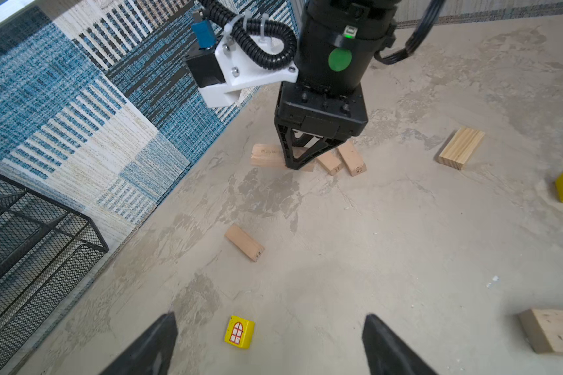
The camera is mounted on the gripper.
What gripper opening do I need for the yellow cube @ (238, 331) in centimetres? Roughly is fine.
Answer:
3
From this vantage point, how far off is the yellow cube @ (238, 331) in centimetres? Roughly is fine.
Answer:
28
